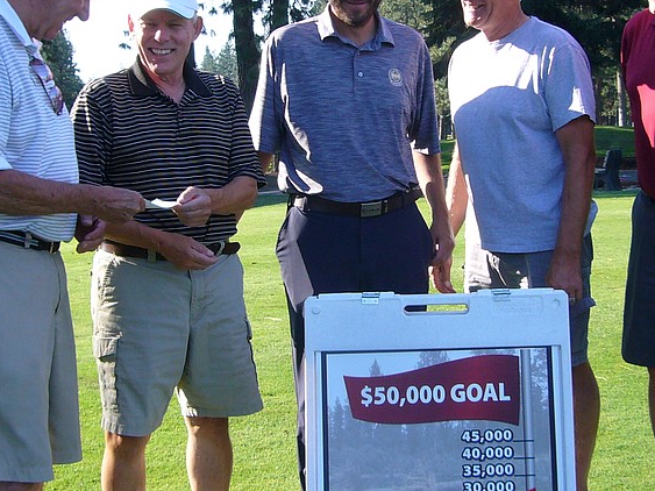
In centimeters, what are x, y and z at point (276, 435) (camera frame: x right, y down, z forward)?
(-26, 99, 533)

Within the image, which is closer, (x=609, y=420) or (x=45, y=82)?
(x=45, y=82)

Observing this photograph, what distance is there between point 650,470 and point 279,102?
2378 millimetres

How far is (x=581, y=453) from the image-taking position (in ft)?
13.3

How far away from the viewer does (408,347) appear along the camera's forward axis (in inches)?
111

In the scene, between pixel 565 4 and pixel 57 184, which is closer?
pixel 57 184

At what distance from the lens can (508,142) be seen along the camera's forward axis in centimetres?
389

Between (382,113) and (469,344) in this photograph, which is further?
(382,113)

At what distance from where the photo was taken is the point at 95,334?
3.62 m

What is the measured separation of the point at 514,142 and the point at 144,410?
1.68 metres

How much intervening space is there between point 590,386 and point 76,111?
2226 millimetres

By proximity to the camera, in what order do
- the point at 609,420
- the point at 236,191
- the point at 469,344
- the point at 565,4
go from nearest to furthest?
1. the point at 469,344
2. the point at 236,191
3. the point at 609,420
4. the point at 565,4

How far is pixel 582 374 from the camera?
4.01 metres

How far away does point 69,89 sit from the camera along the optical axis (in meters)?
66.3

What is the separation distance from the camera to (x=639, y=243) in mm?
3962

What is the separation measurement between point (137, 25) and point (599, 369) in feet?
13.3

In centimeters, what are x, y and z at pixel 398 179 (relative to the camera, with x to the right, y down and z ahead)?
(27, -25, 383)

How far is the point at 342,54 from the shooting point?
3.86m

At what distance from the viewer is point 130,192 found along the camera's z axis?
2.99 meters

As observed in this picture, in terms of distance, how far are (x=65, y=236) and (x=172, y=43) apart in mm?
860

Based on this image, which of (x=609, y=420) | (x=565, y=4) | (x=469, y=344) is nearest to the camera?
(x=469, y=344)

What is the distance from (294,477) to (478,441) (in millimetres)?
2017

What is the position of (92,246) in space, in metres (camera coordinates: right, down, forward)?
(-0.74, 0.00, 3.28)
